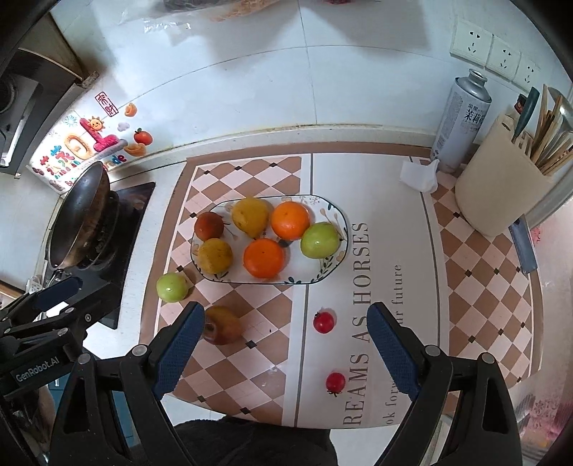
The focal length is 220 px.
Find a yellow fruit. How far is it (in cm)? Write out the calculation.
Location: (249, 214)
Edge pixels: (238, 201), (265, 228)
Size in the image = √((265 - 238)² + (228 - 201)²) = 38 px
Physical size ≈ 6.5 cm
Depth = focal length · physical size / size in the image = 220 · 6.5 / 38 = 37.6 cm
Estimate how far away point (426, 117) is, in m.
0.358
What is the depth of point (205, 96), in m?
0.368
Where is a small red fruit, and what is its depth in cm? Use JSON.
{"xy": [323, 322], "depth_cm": 30.6}
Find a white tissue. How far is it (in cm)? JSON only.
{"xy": [418, 177], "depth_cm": 38.5}
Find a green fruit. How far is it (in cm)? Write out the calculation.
Location: (321, 240)
Edge pixels: (300, 244), (338, 236)
Size in the image = √((338 - 300)² + (244 - 236)²) = 39 px
Physical size ≈ 5.9 cm
Depth = focal length · physical size / size in the image = 220 · 5.9 / 39 = 33.3 cm
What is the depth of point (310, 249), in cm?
32.6
